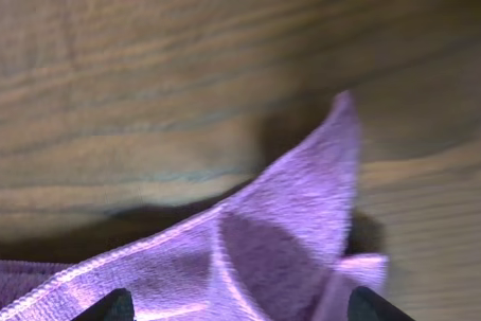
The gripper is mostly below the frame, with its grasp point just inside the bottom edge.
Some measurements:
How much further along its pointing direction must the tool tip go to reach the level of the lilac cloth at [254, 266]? 4.0cm.
